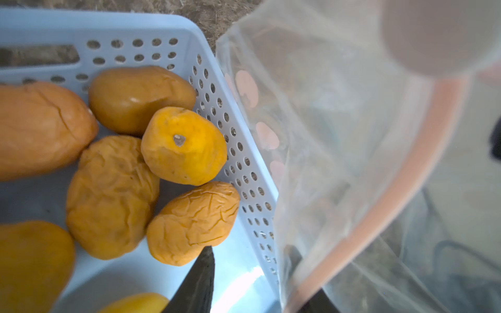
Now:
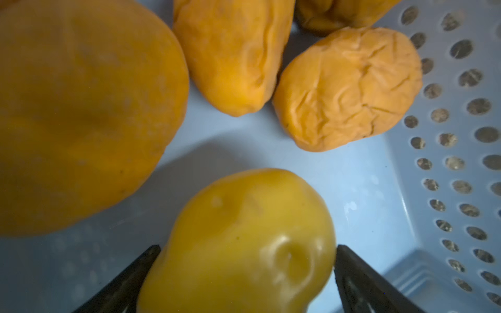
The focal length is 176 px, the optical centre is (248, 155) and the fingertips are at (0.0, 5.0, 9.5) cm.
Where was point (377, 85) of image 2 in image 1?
[198, 231]
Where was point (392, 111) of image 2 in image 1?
[216, 237]
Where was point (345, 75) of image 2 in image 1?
[177, 231]
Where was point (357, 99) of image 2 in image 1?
[186, 243]
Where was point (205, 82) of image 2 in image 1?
[88, 251]
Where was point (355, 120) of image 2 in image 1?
[190, 251]
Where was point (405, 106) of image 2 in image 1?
[225, 230]
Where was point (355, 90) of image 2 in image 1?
[184, 238]
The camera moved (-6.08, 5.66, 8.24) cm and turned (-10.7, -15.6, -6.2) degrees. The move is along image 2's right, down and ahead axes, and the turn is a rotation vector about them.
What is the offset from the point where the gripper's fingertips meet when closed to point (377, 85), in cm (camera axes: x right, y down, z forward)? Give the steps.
Same point in image 1: (198, 231)
Lens distortion: small
With the camera's turn undone = (198, 231) rotated by (10.7, 15.6, 6.2) degrees = (243, 189)
Parallax in x = 243 - 377 = -134 px
Pixels from centre = 243 - 248 = -5 px
Depth = (focal length * move right - pixels from centre * move ahead) / parallax = (176 * (-6.08) - (-5) * 8.24) / (-134) = (-1070.08 - (-41.2)) / (-134) = -1028.88 / (-134) = 7.7 cm
Right of the camera ~ 5.7 cm
Down from the camera ~ -2.9 cm
Offset = (right, down, depth) - fingertips = (5.7, -2.9, 7.7) - (0.0, 5.0, 9.5) = (5.7, -7.9, -1.8) cm
Would the fingertips close on that exact spot? no
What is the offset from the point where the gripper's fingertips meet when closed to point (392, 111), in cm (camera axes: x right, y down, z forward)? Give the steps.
Same point in image 1: (216, 237)
Lens distortion: small
With the camera's turn undone = (216, 237) rotated by (10.7, 15.6, 6.2) degrees = (259, 198)
Parallax in x = 259 - 392 = -133 px
Pixels from centre = 259 - 248 = 11 px
Depth = (focal length * move right - pixels from centre * move ahead) / parallax = (176 * (-6.08) - 11 * 8.24) / (-133) = (-1070.08 - 90.64) / (-133) = -1160.72 / (-133) = 8.7 cm
Right of the camera ~ 7.2 cm
Down from the camera ~ -2.0 cm
Offset = (right, down, depth) - fingertips = (7.2, -2.0, 8.7) - (0.0, 5.0, 9.5) = (7.2, -7.0, -0.8) cm
Would the fingertips close on that exact spot? no
